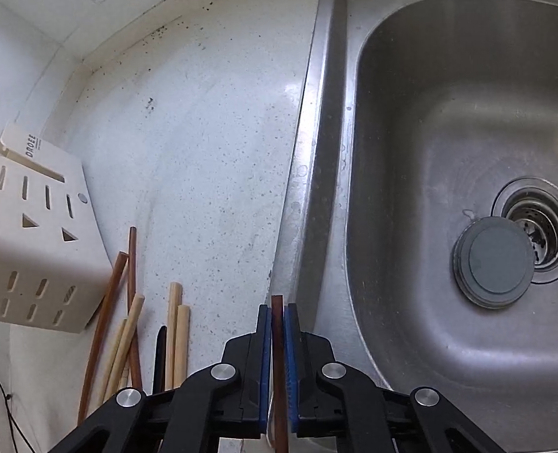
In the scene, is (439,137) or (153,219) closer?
(153,219)

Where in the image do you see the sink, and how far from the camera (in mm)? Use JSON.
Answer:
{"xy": [496, 151], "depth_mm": 254}

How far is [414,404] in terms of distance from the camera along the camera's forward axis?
6.0 cm

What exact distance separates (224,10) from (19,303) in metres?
0.351

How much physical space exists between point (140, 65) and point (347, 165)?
1.092 ft

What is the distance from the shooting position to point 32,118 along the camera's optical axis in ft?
1.200

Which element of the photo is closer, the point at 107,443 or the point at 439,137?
the point at 107,443

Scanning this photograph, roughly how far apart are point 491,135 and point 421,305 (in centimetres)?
19.8

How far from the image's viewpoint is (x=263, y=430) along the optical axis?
0.061m

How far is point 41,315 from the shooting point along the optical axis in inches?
6.48

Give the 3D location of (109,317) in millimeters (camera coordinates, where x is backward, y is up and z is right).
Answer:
(-195, -68, -129)

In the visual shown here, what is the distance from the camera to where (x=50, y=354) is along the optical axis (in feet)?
0.768

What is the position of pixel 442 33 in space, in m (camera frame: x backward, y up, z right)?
(-0.194, 0.170, 0.142)

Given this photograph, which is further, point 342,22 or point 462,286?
point 462,286

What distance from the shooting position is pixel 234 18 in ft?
0.850

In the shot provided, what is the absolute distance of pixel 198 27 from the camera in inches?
11.45

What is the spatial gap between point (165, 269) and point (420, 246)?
0.706 ft

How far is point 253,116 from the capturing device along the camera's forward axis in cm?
19.1
